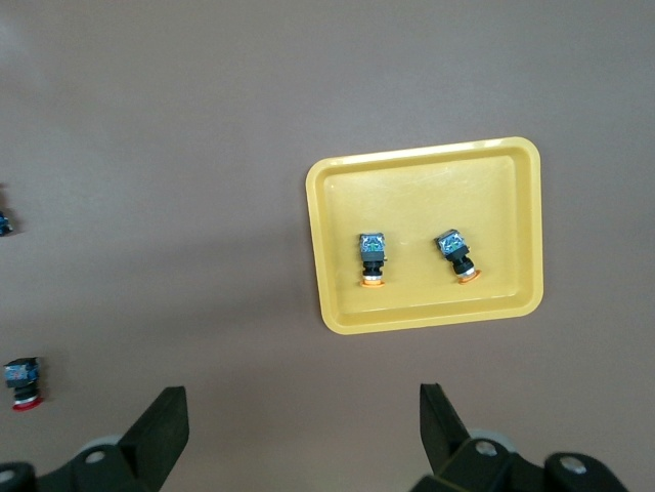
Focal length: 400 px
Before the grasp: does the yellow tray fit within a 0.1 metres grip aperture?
No.
